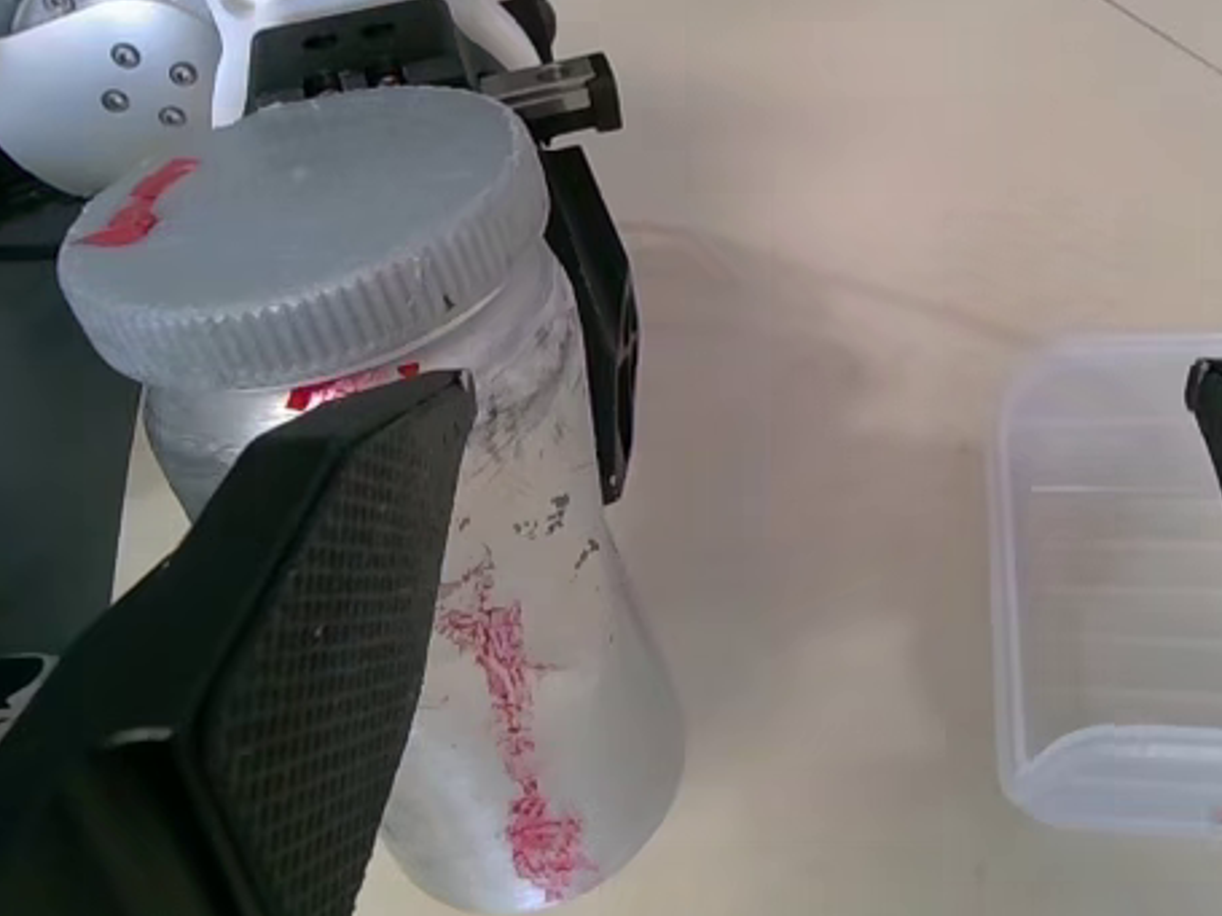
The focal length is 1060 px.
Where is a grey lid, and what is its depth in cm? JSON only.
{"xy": [326, 229], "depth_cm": 11.3}
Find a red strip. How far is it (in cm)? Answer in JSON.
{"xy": [130, 226], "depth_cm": 11.8}
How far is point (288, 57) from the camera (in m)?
0.189
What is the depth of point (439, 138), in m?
0.128
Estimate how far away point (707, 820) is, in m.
0.214
